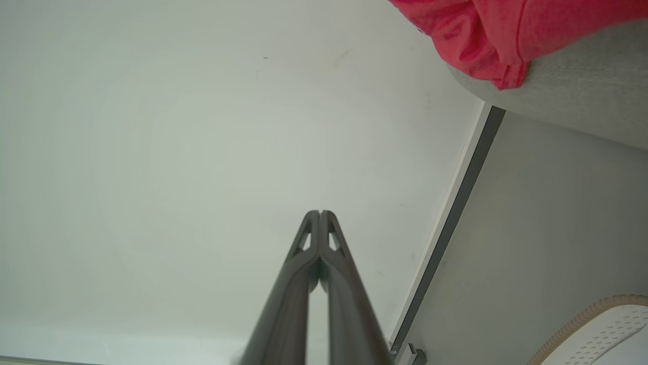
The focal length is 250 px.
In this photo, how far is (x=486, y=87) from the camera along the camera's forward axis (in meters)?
0.277

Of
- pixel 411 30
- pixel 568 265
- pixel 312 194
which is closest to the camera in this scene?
pixel 568 265

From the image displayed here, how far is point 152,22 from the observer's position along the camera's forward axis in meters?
0.473

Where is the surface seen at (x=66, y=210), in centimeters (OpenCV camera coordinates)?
(-70.8, 2.3, 65.9)

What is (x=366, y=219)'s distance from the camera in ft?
2.420

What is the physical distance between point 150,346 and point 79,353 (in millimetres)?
328

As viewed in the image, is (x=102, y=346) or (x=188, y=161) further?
(x=102, y=346)

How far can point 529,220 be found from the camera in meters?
0.527

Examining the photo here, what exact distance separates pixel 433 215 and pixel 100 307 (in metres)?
1.185

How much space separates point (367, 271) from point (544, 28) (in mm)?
794

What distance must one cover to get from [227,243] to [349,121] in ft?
1.647

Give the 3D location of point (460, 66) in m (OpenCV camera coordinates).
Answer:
(0.135, -0.132, 0.235)

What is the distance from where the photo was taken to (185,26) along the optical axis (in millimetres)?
482

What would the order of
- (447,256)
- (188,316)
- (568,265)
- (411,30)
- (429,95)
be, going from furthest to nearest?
(188,316) > (447,256) > (429,95) > (411,30) > (568,265)

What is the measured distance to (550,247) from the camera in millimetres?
476

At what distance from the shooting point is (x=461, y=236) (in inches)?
29.19

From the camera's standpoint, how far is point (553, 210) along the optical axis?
1.560 ft

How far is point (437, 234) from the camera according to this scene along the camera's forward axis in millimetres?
770

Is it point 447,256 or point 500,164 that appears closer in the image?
point 500,164

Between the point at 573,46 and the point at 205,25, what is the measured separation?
0.576 meters

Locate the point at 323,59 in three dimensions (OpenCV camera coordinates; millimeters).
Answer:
(3, -307, 527)

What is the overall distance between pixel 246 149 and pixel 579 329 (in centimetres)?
67.9
